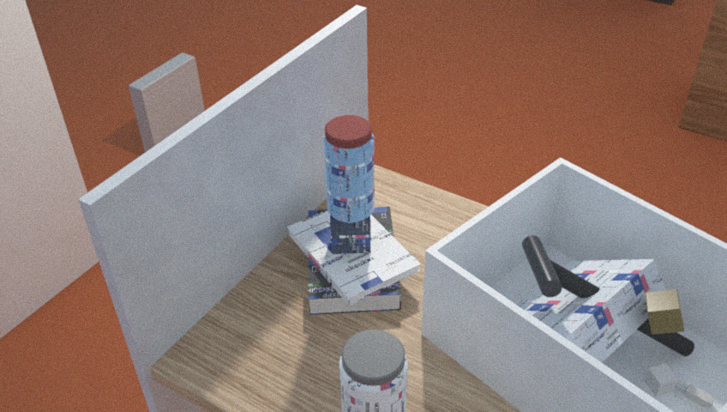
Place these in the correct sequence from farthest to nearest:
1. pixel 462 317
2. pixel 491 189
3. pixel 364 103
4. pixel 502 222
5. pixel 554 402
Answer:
pixel 491 189, pixel 364 103, pixel 502 222, pixel 462 317, pixel 554 402

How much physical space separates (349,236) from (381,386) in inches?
12.44

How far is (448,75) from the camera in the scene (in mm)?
3281

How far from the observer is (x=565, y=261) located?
4.004ft

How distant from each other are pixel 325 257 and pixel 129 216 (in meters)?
0.338

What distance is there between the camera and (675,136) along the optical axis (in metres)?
2.907

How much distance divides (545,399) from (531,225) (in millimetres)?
313

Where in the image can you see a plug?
[695,394]

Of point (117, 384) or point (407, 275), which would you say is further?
point (117, 384)

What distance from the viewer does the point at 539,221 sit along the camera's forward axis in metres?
1.190

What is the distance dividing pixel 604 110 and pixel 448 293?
227.8 cm

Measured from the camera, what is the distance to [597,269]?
1078 mm

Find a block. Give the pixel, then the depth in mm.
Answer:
(660, 379), 1006 mm

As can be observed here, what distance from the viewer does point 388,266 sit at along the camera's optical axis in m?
1.150

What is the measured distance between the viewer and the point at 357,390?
2.915 feet

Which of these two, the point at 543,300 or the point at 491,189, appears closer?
the point at 543,300

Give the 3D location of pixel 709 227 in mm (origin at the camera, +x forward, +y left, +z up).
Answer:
(2504, -1152, -70)

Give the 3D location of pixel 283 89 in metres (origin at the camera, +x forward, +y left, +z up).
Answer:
(1.124, 0.120, 0.174)

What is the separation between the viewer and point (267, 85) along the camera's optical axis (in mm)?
1087
